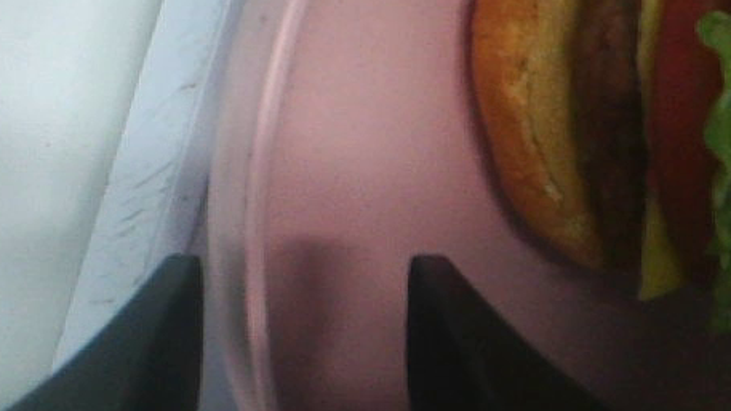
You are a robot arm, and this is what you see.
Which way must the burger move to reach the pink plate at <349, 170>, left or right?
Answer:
left
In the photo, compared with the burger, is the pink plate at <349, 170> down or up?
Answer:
down
